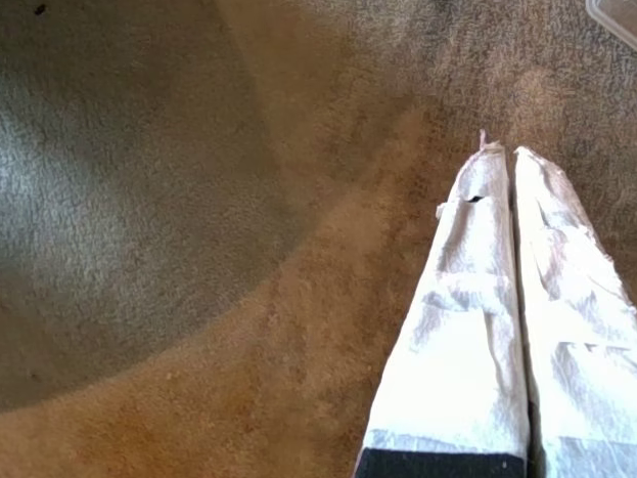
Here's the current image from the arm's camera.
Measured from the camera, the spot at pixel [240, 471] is 627 mm away.
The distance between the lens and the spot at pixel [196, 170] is 574 mm.
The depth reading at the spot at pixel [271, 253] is 575 mm.
